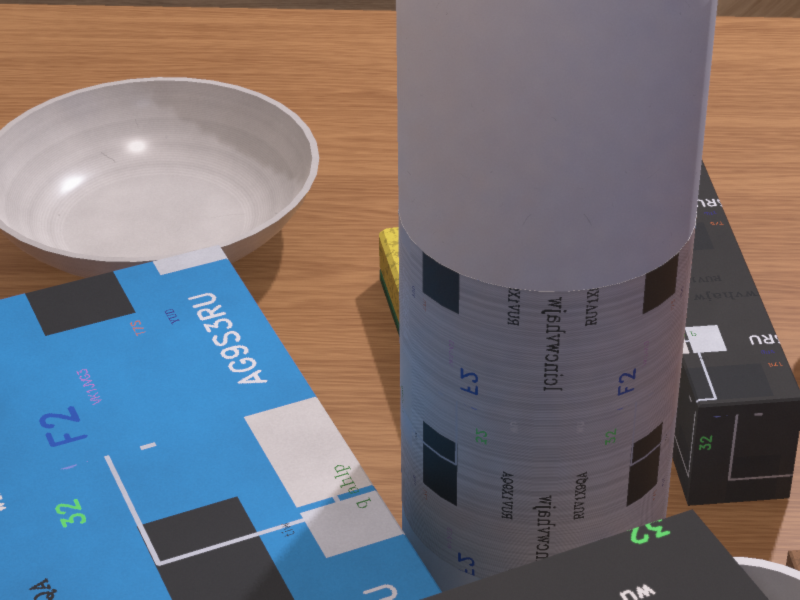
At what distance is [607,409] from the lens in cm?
55.7

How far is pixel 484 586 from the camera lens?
1.350 ft

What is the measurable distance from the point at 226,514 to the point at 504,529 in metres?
0.086

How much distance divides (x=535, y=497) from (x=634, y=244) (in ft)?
0.303

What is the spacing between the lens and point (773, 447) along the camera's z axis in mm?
670

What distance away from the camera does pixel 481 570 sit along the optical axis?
0.597 meters

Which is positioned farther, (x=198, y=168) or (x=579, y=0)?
(x=198, y=168)

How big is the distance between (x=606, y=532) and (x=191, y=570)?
12.8 cm

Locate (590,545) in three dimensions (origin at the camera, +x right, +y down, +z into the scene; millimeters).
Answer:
(42, 54, 421)

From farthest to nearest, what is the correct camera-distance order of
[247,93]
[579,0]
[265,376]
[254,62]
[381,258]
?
1. [254,62]
2. [247,93]
3. [381,258]
4. [265,376]
5. [579,0]

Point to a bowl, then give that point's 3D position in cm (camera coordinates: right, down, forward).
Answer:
(151, 173), at (-11.2, -5.7, 85.8)

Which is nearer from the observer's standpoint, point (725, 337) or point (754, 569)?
point (754, 569)

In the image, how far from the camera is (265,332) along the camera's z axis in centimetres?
66.3

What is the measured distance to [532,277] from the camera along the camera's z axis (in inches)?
20.69

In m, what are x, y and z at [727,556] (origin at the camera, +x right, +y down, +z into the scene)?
(0.072, 0.056, 0.418)

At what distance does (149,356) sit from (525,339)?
0.548 feet

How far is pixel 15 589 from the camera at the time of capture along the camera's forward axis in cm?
56.3

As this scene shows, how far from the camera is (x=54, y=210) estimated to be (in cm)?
83.0
